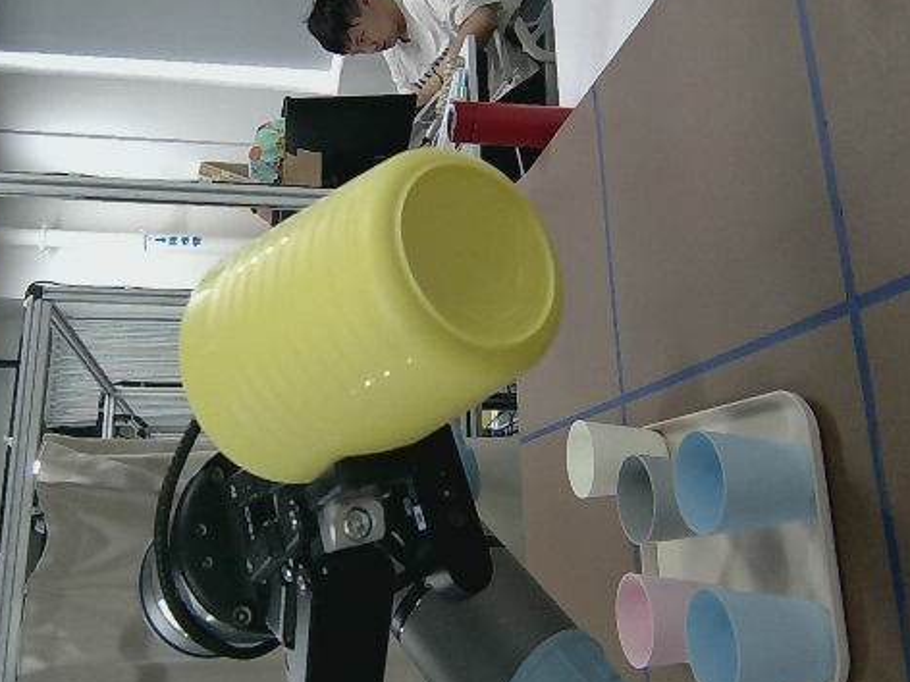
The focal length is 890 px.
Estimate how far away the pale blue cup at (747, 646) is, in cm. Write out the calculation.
True size ≈ 9.8 cm
Opposite edges: (687, 646), (833, 646)
Size in the image = 833 − 687 = 146 px
Depth = focal length × true size ÷ size in the image = 890 × 9.8 ÷ 146 = 59.7 cm
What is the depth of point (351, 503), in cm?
29.5
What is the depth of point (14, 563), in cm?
179.3
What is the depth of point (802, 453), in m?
0.65
